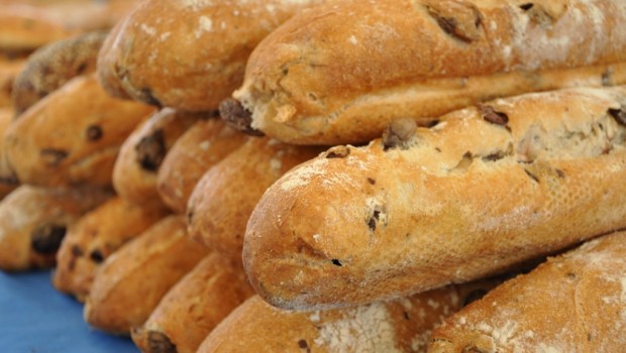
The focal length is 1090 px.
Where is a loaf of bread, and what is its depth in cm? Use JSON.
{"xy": [72, 135], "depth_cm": 85.2}
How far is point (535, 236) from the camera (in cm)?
61.2
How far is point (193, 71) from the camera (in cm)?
68.3
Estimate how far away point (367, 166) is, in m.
0.585
